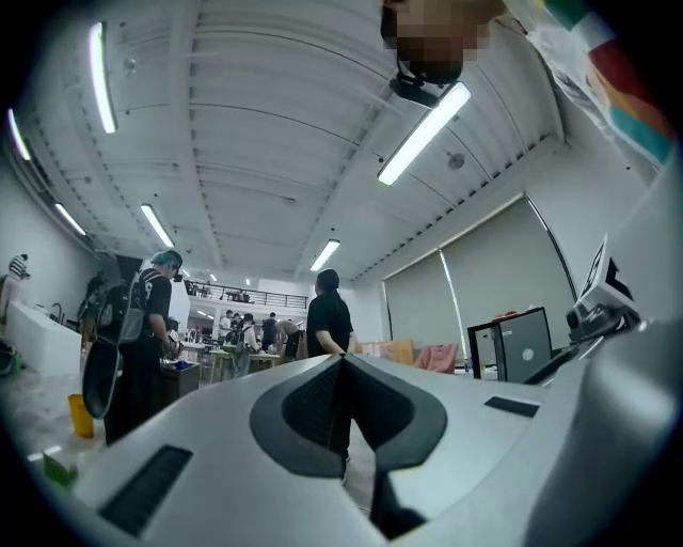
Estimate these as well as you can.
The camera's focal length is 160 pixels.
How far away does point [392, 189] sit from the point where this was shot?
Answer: about 2.03m
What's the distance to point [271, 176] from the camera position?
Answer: about 1.76m
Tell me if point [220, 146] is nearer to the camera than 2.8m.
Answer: yes
